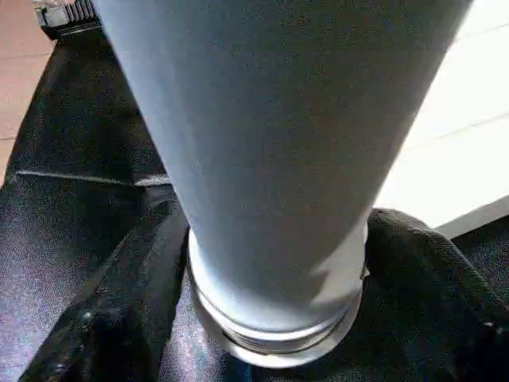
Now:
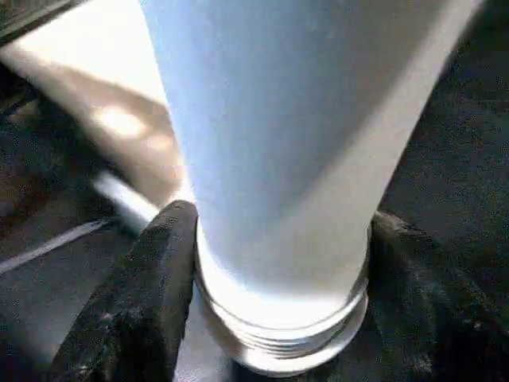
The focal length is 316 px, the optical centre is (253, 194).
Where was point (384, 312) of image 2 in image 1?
on the gripper
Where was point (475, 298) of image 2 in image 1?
on the gripper
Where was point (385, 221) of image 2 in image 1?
on the gripper
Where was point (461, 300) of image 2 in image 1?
on the gripper
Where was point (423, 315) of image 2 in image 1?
on the gripper
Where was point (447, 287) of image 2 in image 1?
on the gripper
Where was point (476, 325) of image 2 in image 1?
on the gripper
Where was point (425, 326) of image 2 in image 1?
on the gripper
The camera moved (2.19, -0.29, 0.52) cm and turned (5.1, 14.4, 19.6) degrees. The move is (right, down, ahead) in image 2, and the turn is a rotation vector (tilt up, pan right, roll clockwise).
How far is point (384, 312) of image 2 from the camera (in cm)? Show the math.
Same point in image 1: it moves with the camera, so can't triangulate
Estimated depth ~ 8.1 cm
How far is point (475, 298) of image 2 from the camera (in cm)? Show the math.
Same point in image 1: it moves with the camera, so can't triangulate
Estimated depth ~ 6.1 cm
